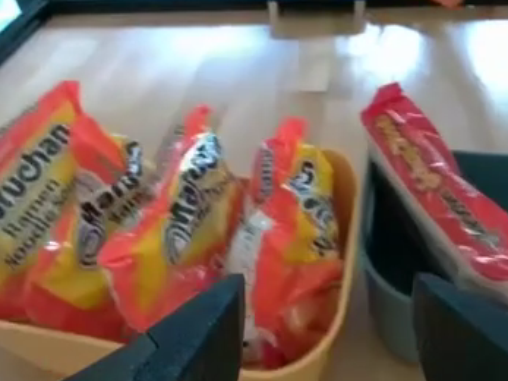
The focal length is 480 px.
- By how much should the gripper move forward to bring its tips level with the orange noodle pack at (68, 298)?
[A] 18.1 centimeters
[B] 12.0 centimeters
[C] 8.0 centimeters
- C
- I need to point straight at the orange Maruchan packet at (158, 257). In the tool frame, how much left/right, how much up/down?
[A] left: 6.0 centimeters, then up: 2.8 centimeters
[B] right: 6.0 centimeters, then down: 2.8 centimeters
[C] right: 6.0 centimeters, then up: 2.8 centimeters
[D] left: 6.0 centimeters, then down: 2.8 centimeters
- D
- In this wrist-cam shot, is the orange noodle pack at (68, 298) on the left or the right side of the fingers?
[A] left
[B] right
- A
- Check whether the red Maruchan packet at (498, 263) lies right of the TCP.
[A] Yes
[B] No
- A
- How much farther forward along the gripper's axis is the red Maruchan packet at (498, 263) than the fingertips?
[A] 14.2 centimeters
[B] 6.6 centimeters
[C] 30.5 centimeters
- B
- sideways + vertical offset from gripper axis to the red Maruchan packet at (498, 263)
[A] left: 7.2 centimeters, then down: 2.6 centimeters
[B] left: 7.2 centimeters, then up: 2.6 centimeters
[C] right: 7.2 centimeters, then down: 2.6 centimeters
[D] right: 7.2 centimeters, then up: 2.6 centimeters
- C
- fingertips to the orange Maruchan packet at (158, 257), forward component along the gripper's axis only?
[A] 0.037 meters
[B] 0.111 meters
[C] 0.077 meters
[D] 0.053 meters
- C
